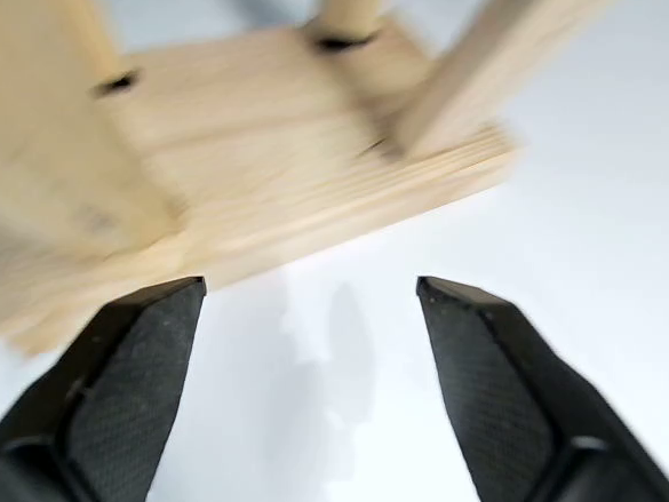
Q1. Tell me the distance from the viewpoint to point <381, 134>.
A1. 176 mm

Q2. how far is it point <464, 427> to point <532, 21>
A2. 114 mm

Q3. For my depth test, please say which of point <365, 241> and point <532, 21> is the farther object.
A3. point <365, 241>

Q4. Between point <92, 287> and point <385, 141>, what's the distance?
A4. 141 mm

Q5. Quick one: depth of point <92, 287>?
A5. 121 mm

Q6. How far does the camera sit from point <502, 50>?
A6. 115 mm

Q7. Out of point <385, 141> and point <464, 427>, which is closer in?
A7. point <464, 427>

